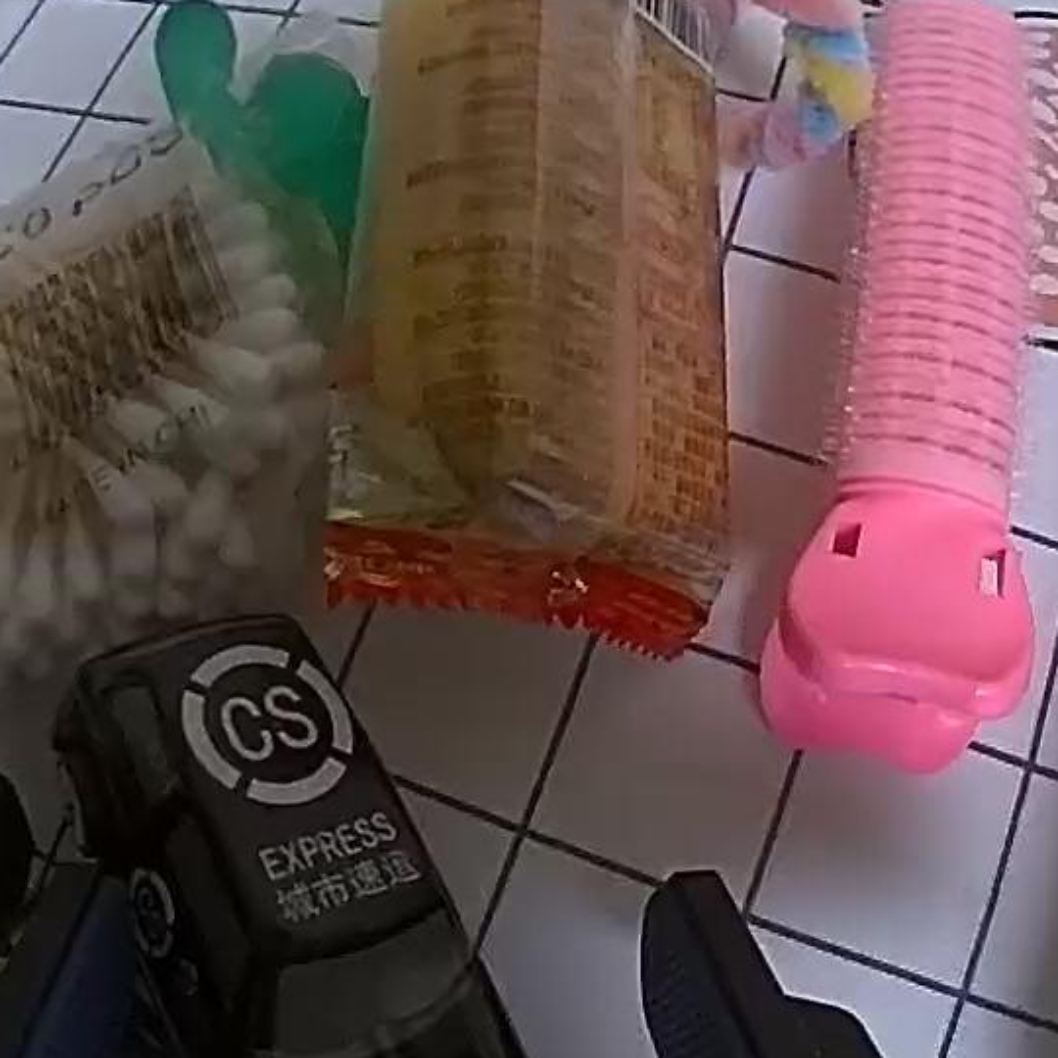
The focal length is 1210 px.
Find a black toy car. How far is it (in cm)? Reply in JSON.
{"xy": [316, 994], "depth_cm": 10.6}
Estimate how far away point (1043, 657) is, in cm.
13.5
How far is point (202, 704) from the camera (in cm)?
12.1
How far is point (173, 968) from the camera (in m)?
0.110
